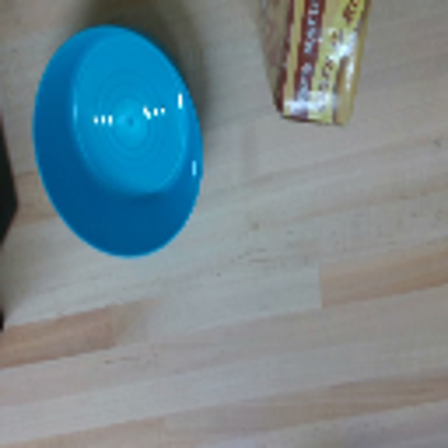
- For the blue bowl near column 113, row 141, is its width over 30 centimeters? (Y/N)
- N
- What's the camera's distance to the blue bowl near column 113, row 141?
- 41.1 centimeters
